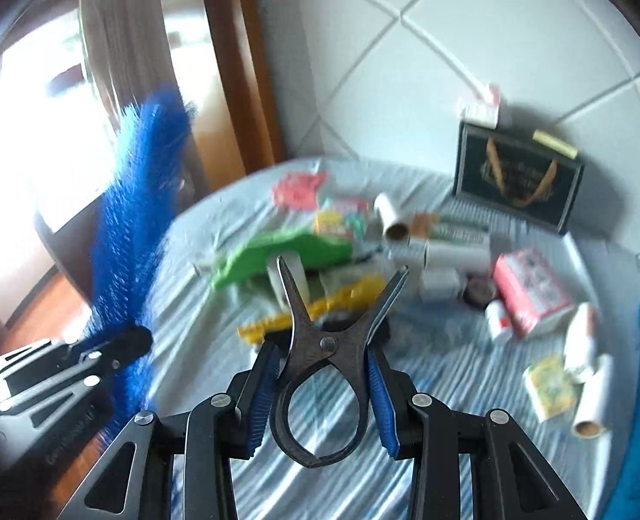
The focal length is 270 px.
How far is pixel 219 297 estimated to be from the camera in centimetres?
41.5

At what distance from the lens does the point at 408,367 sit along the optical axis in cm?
28.4

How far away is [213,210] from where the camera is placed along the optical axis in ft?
2.21

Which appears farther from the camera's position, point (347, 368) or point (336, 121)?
point (336, 121)

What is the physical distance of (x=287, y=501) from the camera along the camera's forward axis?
179 mm

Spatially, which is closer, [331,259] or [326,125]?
[331,259]

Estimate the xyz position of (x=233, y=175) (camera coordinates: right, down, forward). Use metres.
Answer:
(-0.395, -0.392, 1.144)

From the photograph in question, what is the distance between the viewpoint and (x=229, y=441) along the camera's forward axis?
0.06 metres

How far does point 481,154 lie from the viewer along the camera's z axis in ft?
1.46

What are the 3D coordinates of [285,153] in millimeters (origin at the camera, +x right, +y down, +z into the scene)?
(-131, -408, 956)

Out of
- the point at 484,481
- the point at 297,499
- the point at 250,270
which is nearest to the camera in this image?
the point at 484,481

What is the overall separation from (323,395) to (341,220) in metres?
0.30

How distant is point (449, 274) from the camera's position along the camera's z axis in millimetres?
352

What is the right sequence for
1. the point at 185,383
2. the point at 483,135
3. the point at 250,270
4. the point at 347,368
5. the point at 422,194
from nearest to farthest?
the point at 347,368, the point at 185,383, the point at 250,270, the point at 483,135, the point at 422,194

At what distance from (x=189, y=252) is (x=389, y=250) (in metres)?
0.41

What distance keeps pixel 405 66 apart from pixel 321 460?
78.5 centimetres

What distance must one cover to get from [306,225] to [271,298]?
199 millimetres

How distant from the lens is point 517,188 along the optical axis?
16.50 inches

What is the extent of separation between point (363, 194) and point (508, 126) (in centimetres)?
38.3

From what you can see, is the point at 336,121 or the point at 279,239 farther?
the point at 336,121

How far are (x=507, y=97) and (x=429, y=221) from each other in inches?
15.19

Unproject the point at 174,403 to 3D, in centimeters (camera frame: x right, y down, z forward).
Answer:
(-19.1, 18.3, 27.2)

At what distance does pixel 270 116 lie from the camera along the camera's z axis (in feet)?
2.76
